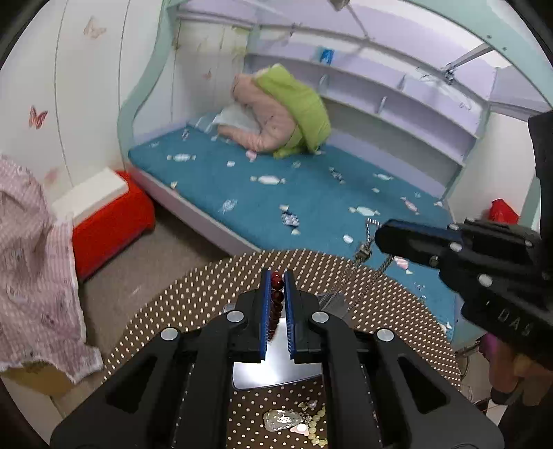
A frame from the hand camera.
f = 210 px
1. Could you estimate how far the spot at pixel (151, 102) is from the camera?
Roughly 1015 mm.
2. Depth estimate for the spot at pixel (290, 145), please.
About 1237 mm from the camera.
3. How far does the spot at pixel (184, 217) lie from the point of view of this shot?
938 mm, roughly.
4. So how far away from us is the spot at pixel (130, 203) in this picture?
I'd estimate 924 mm.
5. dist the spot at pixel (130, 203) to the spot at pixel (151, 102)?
About 668 mm apart.
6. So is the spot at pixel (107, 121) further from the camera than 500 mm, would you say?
yes
